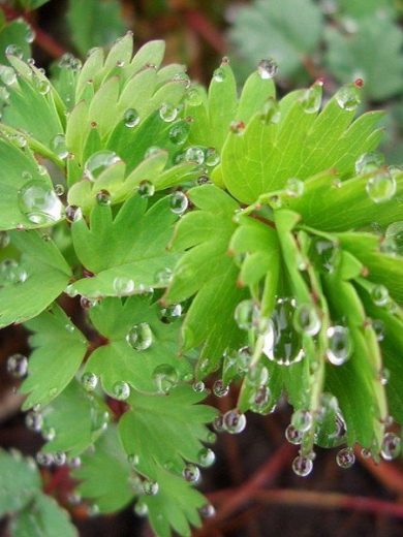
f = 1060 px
What's the as-the-crow-flies distance from the water droplet @ (283, 335) to the green leaf @ (207, 276)? I need it in cm.
Around 0.8 cm.
Work out how far the tiny water bead @ (39, 202) is from the camera's viewpoint. I need it in cm.
The camera is 8.9 cm from the tiny water bead @ (39, 202).
